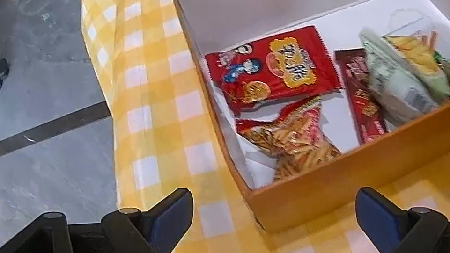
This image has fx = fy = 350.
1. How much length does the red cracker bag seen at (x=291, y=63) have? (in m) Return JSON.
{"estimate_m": 0.115}
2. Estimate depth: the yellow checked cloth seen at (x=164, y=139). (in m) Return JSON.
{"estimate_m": 0.340}
